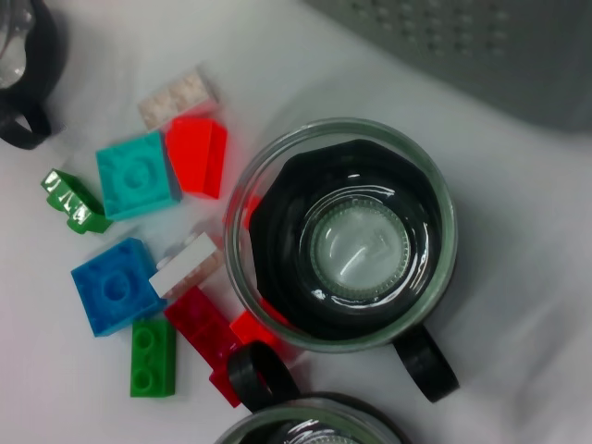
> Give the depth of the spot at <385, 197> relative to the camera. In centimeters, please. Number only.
20.5
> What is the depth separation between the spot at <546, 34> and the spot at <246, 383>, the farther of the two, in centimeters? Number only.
5.3
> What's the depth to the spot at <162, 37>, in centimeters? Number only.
26.3
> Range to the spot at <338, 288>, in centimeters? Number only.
21.1
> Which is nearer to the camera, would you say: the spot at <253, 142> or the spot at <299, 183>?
spot at <299, 183>
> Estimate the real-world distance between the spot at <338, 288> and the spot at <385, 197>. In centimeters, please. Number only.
3.8
